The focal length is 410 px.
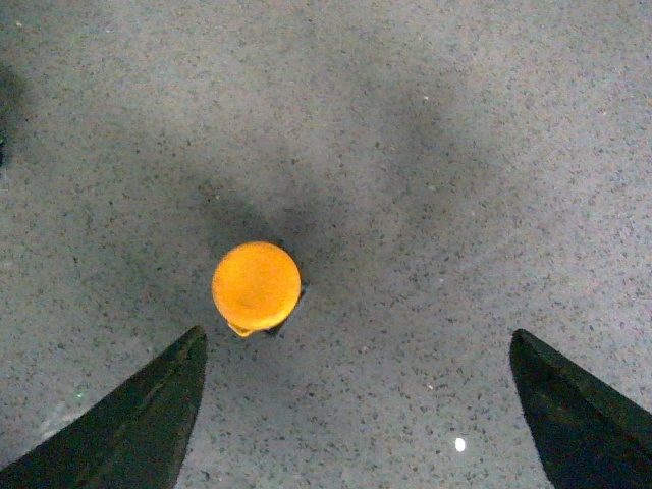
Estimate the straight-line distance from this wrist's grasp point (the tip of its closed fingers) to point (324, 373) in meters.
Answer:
0.127

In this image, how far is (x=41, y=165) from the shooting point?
0.803 feet

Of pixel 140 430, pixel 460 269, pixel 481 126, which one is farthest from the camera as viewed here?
pixel 481 126

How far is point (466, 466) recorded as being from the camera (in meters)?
0.209

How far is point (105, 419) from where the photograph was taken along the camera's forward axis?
2.63 inches

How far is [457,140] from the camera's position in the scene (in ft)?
0.837

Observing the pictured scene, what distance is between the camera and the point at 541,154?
25.3cm

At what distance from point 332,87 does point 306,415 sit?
20.0 cm

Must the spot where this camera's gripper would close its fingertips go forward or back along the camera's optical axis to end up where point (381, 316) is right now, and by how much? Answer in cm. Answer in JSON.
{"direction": "forward", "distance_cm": 12.7}

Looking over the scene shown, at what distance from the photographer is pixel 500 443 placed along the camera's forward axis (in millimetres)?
211

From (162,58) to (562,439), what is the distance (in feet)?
0.953

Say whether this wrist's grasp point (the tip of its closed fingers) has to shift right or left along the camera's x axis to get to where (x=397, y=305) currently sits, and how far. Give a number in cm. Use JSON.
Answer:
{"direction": "right", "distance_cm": 3.2}

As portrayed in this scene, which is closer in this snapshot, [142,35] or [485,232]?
[485,232]

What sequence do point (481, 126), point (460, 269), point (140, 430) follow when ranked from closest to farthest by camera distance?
point (140, 430), point (460, 269), point (481, 126)

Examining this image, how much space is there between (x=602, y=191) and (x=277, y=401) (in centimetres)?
23.1

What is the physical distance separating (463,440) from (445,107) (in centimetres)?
19.9

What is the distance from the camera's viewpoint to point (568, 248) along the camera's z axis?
238mm

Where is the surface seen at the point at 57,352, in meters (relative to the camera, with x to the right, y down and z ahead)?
(-0.147, 0.057, 0.219)

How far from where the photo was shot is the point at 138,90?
0.849 ft

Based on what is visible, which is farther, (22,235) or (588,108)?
(588,108)

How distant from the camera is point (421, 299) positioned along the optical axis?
0.754ft

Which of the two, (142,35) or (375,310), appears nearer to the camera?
(375,310)

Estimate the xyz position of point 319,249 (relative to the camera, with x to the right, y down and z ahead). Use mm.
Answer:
(-4, 0, 237)

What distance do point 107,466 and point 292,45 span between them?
0.270 m

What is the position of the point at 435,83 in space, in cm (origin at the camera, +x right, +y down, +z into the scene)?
(7.2, -10.9, 26.5)

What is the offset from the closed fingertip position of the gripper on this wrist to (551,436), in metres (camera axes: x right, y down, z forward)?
(0.039, 0.017, -0.017)

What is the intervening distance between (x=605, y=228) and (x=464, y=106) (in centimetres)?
11.4
